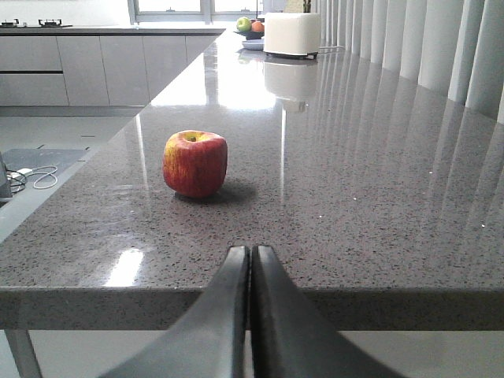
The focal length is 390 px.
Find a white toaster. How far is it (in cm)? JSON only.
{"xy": [291, 33], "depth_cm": 150.2}
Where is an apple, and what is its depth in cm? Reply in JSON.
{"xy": [195, 162], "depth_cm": 39.2}
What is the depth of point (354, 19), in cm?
164.9
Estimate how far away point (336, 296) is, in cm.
29.2
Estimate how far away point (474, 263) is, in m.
0.319
